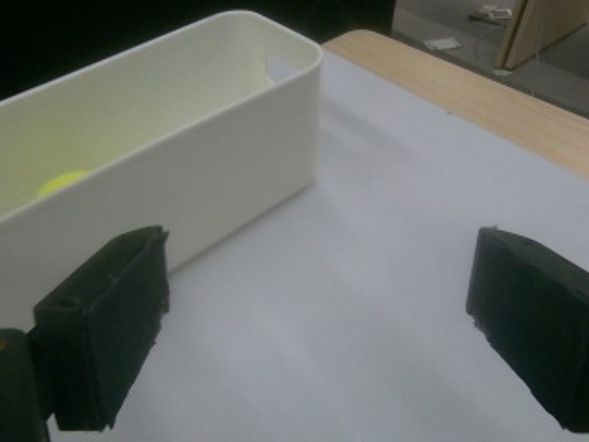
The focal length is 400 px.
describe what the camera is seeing An open white plastic bin with something bright yellow-green inside sits on a pale tabletop, with two dark gripper fingers in the foreground.
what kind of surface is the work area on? a pale, smooth tabletop
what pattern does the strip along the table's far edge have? light wood grain
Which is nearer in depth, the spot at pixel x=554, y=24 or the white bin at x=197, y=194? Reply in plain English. In the comparison between the spot at pixel x=554, y=24 and the white bin at x=197, y=194, the closer to the camera is the white bin at x=197, y=194.
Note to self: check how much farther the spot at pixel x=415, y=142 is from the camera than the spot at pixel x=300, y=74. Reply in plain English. Subtracting the depth of the spot at pixel x=300, y=74 from that of the spot at pixel x=415, y=142 gives 4.1 inches.
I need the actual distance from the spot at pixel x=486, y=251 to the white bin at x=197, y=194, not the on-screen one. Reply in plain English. The distance from the spot at pixel x=486, y=251 to the white bin at x=197, y=194 is 6.3 inches.
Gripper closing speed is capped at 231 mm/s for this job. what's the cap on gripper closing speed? The gripper closing speed is capped at 231 mm/s.
